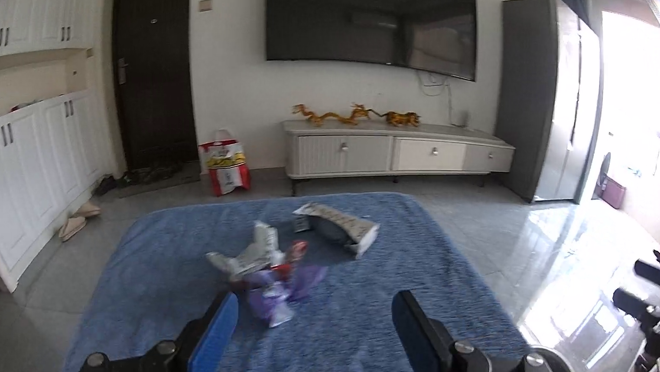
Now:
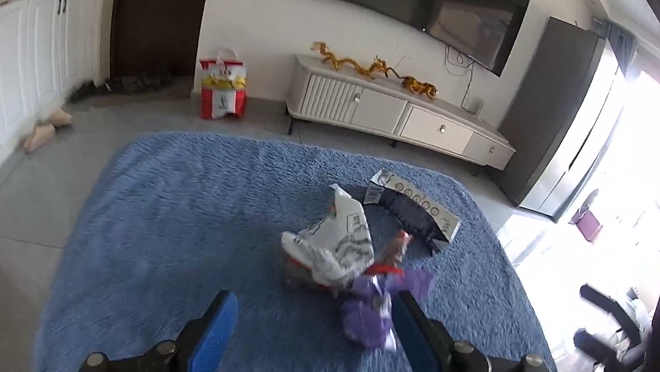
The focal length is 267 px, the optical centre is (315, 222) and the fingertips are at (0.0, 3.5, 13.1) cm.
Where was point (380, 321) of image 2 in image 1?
[266, 299]
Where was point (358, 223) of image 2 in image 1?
[266, 242]
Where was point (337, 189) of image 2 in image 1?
[257, 223]
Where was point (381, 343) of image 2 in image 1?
[270, 316]
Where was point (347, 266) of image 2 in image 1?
[245, 266]
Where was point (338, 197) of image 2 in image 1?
[257, 228]
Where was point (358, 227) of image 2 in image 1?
[266, 245]
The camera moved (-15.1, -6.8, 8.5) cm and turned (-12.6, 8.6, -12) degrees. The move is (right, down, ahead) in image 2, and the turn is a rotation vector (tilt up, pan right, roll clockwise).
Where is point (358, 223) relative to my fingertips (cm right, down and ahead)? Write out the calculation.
Same point in image 1: (266, 242)
Lens distortion: small
With the camera's turn undone = (266, 242) rotated by (12.6, -8.6, 12) degrees = (225, 167)
Disparity in x = 225 - 358 = -133 px
Pixels from centre = 225 - 315 = -90 px
Depth = (focal length * move right - pixels from centre * move ahead) / disparity = (267 * (-15.1) - (-90) * 8.5) / (-133) = (-4031.7 - (-765)) / (-133) = -3266.7 / (-133) = 24.6 cm
Right of the camera = (x - centre x) * depth / focal length = (358 - 315) * 24.6 / 267 = 4.0 cm
Down from the camera = (y - centre y) * depth / focal length = (223 - 222) * 24.6 / 267 = 0.1 cm
Offset = (right, down, depth) - fingertips = (4.0, 0.1, 24.6) - (0.0, 3.5, 13.1) = (4.0, -3.4, 11.5) cm
Between the fingers? no
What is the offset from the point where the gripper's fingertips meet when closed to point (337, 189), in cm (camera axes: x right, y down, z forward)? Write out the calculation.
Same point in image 1: (257, 223)
Lens distortion: small
With the camera's turn undone = (257, 223) rotated by (12.6, -8.6, 12) degrees = (219, 145)
Disparity in x = 219 - 337 = -118 px
Pixels from centre = 219 - 315 = -96 px
Depth = (focal length * move right - pixels from centre * move ahead) / disparity = (267 * (-15.1) - (-96) * 8.5) / (-118) = (-4031.7 - (-816)) / (-118) = -3215.7 / (-118) = 27.3 cm
Right of the camera = (x - centre x) * depth / focal length = (337 - 315) * 27.3 / 267 = 2.2 cm
Down from the camera = (y - centre y) * depth / focal length = (189 - 222) * 27.3 / 267 = -3.4 cm
Offset = (right, down, depth) - fingertips = (2.2, -3.4, 27.3) - (0.0, 3.5, 13.1) = (2.2, -6.9, 14.2) cm
Between the fingers? no
